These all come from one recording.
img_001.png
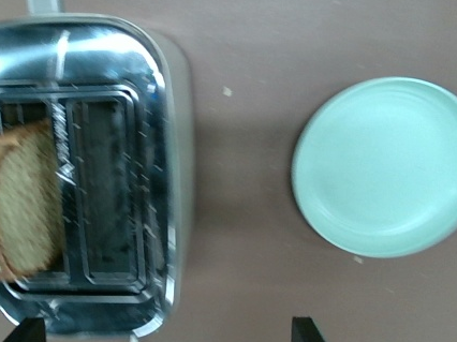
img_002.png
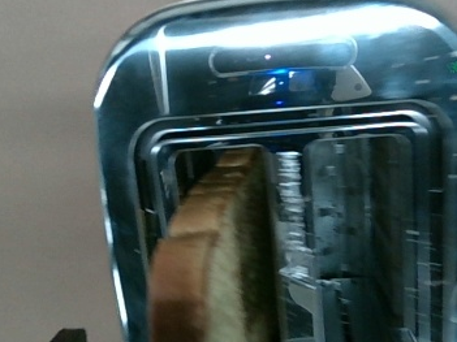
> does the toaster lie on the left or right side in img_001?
left
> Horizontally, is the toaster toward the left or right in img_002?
right
